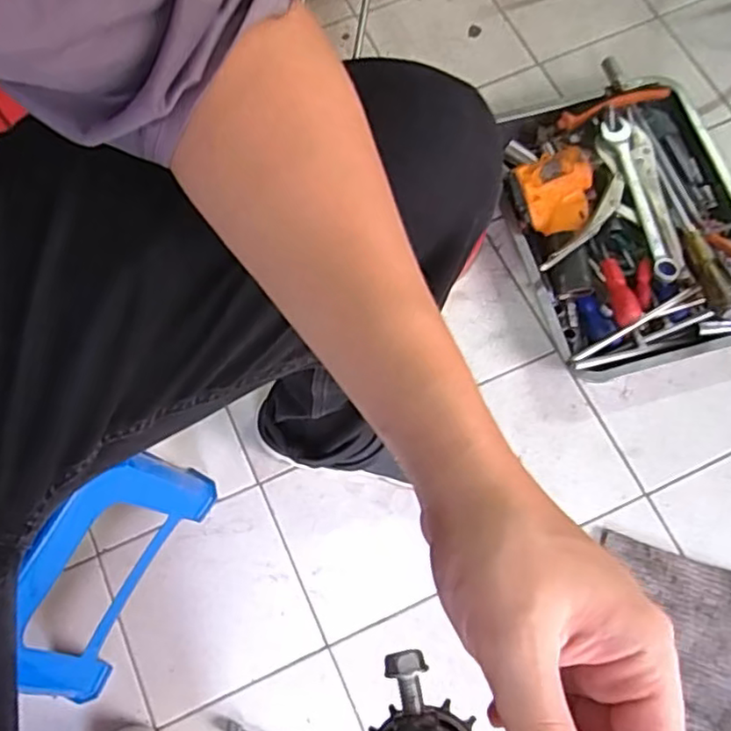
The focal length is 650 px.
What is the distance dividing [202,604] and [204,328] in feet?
1.499

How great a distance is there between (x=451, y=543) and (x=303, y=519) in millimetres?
541

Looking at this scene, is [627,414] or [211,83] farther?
[627,414]

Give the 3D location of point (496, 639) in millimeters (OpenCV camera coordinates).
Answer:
(39, 83, 193)

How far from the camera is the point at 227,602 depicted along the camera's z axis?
2.304ft

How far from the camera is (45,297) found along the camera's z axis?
1.090 ft

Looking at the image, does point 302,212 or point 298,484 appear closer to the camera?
point 302,212

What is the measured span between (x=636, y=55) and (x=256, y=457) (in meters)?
0.792

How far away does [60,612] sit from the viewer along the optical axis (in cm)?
68.2

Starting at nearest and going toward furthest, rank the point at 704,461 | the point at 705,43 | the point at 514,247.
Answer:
the point at 704,461
the point at 514,247
the point at 705,43

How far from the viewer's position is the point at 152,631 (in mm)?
686

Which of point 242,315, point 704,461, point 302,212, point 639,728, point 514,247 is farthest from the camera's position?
point 514,247

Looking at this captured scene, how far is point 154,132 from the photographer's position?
281 mm

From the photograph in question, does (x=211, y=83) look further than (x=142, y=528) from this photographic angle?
No

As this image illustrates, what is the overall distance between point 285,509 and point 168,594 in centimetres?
15.8

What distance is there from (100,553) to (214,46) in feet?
2.035

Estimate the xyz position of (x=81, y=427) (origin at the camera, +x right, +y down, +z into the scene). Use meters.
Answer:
(-0.168, 0.038, 0.379)

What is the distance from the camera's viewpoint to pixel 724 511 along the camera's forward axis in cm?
73.9

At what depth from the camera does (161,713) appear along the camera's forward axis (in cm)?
65.5

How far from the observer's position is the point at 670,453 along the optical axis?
30.35 inches

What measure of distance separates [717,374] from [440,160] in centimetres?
61.0

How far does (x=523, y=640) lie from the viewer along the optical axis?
190 mm

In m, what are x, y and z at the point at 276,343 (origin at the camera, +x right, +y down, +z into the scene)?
(-0.052, -0.012, 0.380)
